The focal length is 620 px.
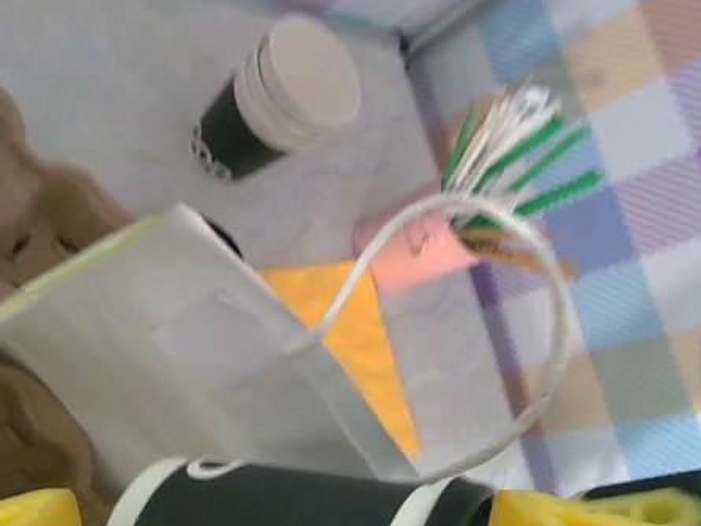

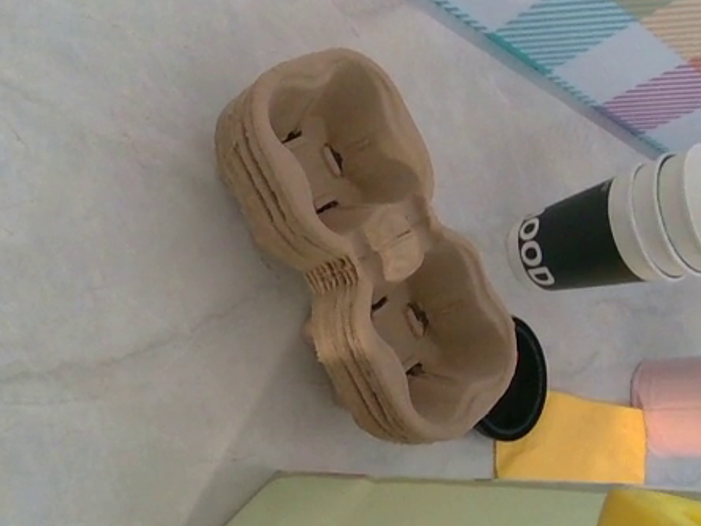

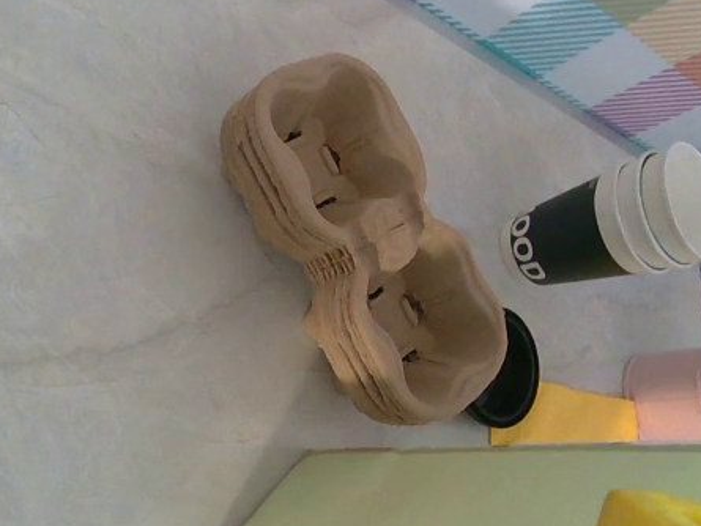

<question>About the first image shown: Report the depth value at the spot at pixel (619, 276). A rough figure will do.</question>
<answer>Around 74 centimetres.</answer>
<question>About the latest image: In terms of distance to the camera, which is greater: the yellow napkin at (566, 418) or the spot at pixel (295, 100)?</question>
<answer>The yellow napkin at (566, 418).</answer>
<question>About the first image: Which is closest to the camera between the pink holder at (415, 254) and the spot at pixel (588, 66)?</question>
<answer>The pink holder at (415, 254).</answer>
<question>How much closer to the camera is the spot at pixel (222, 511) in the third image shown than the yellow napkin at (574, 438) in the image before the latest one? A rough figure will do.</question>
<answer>19 centimetres.</answer>
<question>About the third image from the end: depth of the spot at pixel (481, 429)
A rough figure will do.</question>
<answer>Around 70 centimetres.</answer>
